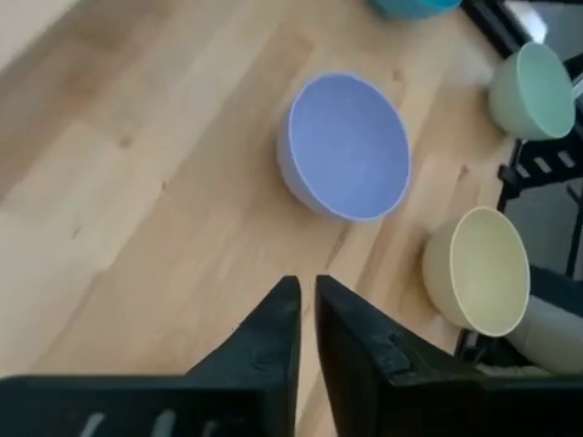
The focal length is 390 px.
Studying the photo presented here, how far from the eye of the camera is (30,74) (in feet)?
1.022

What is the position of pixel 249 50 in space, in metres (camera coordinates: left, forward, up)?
(0.046, 0.426, 0.183)

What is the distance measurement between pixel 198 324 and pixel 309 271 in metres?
0.132

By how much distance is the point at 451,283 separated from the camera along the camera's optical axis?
45.1 centimetres

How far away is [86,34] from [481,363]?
0.609m

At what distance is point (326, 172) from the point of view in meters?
0.433

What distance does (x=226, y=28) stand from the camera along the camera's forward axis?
1.362ft

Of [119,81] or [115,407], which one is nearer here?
[115,407]

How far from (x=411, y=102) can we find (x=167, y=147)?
1.160 feet

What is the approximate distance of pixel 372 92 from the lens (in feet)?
1.383

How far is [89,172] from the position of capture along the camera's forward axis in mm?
325

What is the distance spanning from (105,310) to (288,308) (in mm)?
287

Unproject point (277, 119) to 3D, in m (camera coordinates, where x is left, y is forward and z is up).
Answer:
(0.016, 0.433, 0.109)

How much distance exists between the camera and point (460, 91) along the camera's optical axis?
24.38 inches

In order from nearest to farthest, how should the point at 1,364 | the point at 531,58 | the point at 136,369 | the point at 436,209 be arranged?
1. the point at 1,364
2. the point at 136,369
3. the point at 436,209
4. the point at 531,58

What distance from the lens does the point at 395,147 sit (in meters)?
0.433

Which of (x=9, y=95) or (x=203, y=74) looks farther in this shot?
(x=203, y=74)

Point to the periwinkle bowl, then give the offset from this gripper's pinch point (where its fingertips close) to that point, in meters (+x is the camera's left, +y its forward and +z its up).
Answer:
(346, 145), offset (-0.056, 0.336, 0.103)
